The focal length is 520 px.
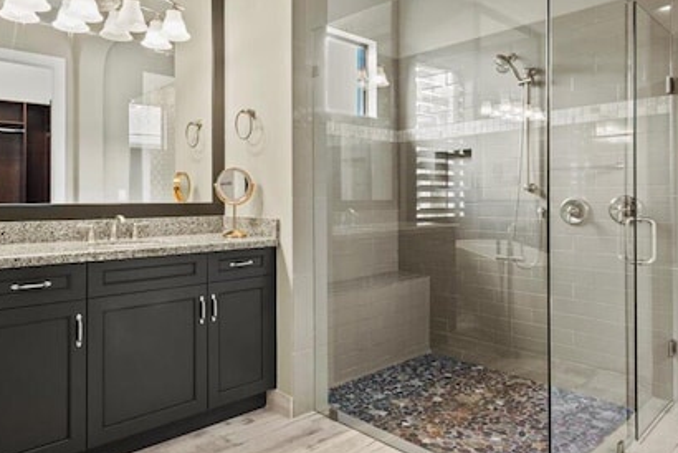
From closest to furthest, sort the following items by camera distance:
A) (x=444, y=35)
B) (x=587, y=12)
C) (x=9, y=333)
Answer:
(x=9, y=333) < (x=587, y=12) < (x=444, y=35)

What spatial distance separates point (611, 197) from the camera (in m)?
2.41

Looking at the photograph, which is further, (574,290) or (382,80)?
(382,80)

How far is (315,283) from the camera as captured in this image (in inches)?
110

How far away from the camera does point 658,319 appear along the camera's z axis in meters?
2.71

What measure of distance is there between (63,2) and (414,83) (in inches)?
73.7

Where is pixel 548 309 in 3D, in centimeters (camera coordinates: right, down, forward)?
(84, 33, 210)

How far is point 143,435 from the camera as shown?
2.35 metres

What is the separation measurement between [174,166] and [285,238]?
0.83 m

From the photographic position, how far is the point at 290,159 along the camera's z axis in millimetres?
2659

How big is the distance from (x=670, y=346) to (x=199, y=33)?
124 inches

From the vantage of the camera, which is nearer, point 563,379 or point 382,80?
point 563,379

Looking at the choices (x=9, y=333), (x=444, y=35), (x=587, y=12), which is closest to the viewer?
(x=9, y=333)

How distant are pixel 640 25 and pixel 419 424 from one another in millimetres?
2281

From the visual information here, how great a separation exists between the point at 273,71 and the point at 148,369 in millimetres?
1583

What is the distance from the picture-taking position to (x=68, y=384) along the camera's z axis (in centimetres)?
208

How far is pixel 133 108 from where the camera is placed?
2.83 meters

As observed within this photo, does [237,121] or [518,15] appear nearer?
[518,15]

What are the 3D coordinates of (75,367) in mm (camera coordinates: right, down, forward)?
(-1042, 556, 2093)

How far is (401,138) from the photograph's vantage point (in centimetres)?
296

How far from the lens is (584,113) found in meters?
2.31

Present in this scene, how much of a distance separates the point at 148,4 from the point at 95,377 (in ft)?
6.50

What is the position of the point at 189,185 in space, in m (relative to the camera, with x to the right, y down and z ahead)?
(-0.87, -0.24, 3.04)
